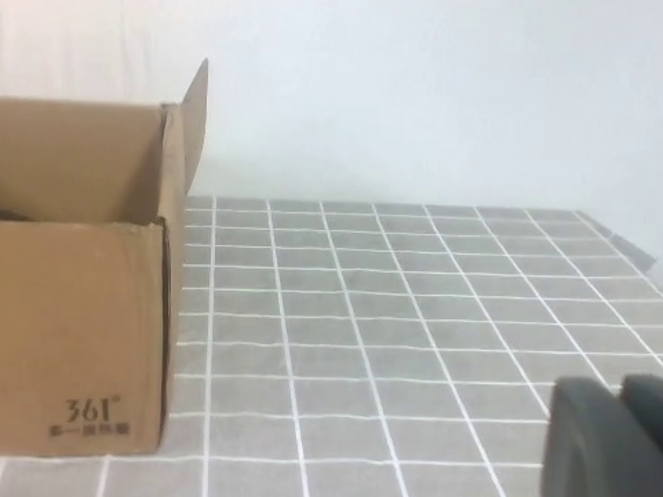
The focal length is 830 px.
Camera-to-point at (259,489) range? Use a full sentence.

In this image, the depth of the point at (259,489) is roughly 292 mm.

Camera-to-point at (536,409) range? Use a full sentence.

In this image, the depth of the point at (536,409) is roughly 352 mm.

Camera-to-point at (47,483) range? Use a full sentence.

In this image, the depth of the point at (47,483) is roughly 288 mm.

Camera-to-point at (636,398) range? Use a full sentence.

In this image, the depth of the point at (636,398) is roughly 103 mm.

